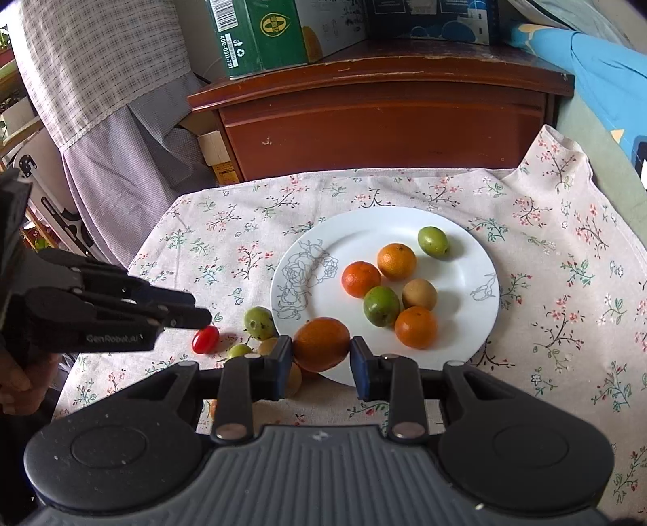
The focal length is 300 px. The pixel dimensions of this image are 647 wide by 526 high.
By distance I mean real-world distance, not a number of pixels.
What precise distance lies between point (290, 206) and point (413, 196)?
6.29 inches

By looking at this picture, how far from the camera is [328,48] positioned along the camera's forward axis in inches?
12.40

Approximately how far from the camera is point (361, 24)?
0.419 metres

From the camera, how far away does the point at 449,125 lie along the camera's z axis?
0.312m

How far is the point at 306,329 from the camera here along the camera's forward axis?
0.140 metres

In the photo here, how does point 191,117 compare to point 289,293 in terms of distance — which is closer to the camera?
point 289,293

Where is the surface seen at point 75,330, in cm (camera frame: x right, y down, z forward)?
(-13.0, 3.1, 11.9)

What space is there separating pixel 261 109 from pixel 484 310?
34.9 cm

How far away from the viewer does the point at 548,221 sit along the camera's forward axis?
10.89 inches

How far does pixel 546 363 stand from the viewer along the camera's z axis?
0.182 m

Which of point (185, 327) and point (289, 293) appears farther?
point (289, 293)

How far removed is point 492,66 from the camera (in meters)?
0.228

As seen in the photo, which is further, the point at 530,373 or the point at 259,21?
the point at 259,21

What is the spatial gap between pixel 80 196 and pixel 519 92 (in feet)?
2.868

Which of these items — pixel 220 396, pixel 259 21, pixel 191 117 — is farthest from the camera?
pixel 191 117

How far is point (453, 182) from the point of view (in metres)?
0.353

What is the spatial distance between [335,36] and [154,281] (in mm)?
415

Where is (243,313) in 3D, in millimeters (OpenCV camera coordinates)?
(-75, 41, 288)

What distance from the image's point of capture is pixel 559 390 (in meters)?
0.164

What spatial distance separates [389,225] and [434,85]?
17.6 centimetres

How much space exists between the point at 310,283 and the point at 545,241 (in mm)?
259

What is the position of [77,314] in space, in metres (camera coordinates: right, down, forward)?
(-0.137, 0.024, 0.129)

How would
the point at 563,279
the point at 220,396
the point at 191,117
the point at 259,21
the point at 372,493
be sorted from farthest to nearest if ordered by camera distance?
the point at 191,117 > the point at 259,21 > the point at 563,279 > the point at 220,396 > the point at 372,493
